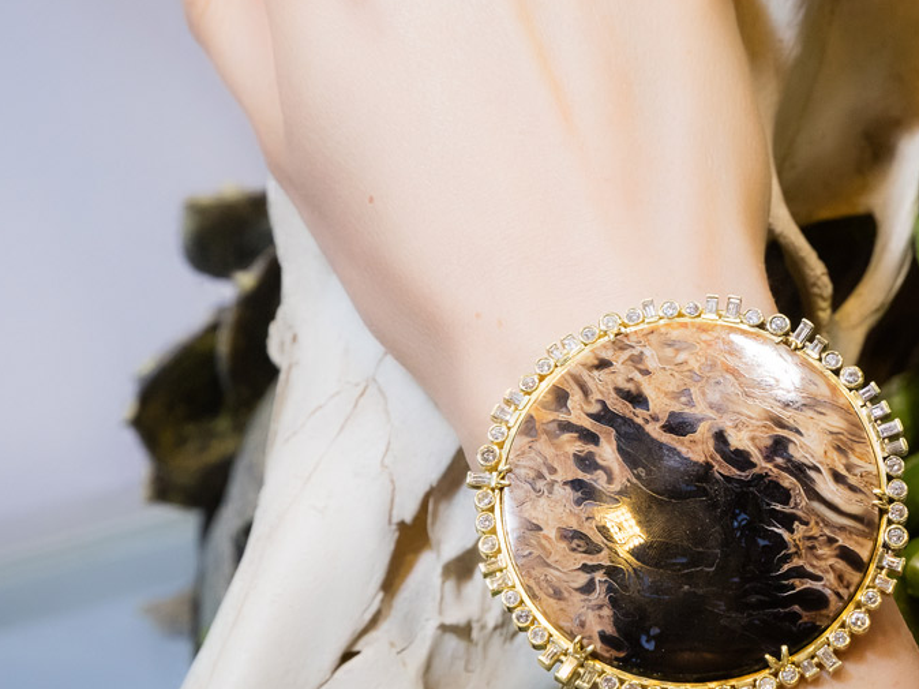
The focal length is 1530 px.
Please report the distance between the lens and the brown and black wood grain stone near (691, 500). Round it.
25 centimetres
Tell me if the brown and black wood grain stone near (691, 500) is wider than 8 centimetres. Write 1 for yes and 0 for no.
0
